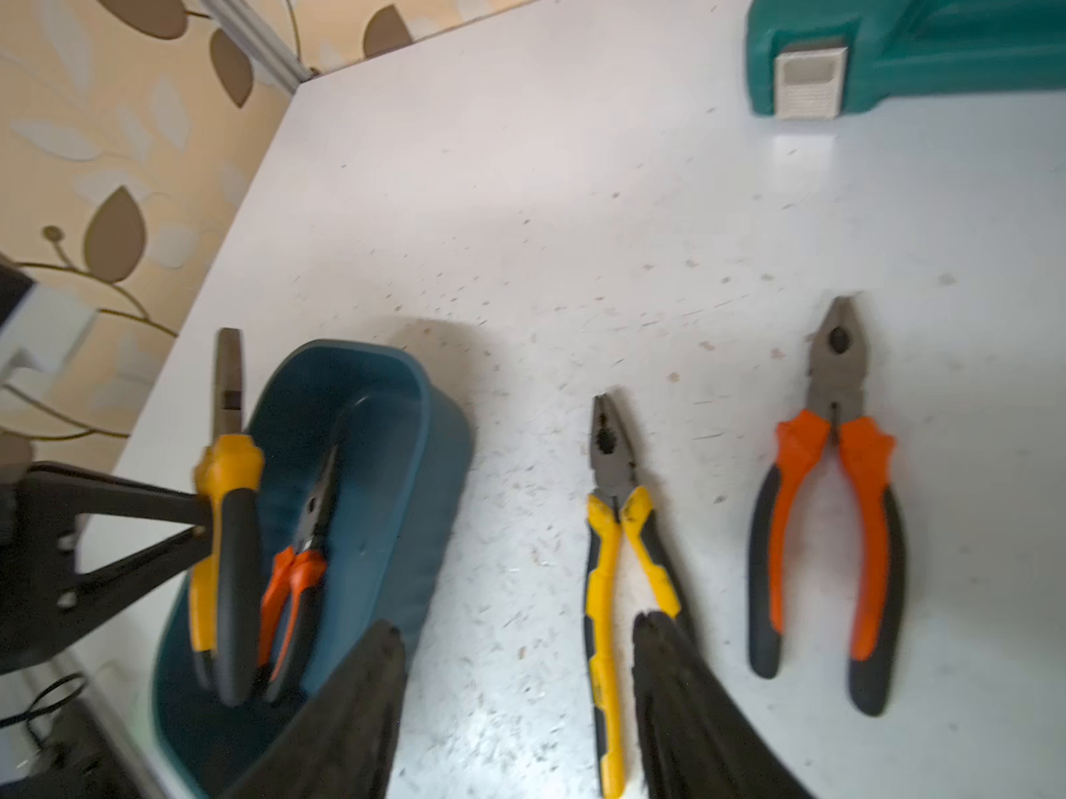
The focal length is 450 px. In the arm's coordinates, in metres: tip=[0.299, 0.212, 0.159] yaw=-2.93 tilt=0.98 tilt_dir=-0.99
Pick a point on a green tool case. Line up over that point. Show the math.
Green tool case: pixel (920, 45)
Where the gripper would land: (669, 627)
Error right in the image ≈ 0.157 m
Error up in the image ≈ 0.241 m
Image right, in the arm's axes = (cos(yaw), sin(yaw)) = (cos(-2.93), sin(-2.93)) = (-0.978, -0.210)
Image up, in the arm's axes = (-sin(yaw), cos(yaw)) = (0.210, -0.978)
Move = error right · image right + error up · image up = 0.157 · (-0.978, -0.210) + 0.241 · (0.210, -0.978) = (-0.103, -0.269) m
Goal = tip + move = (0.299, 0.212) + (-0.103, -0.269) = (0.196, -0.057) m
Length of the move = √((-0.103)² + (-0.269)²) = 0.288 m
Lined up before the move (within 0.02 m)? 0.288 ≥ 0.02, so no
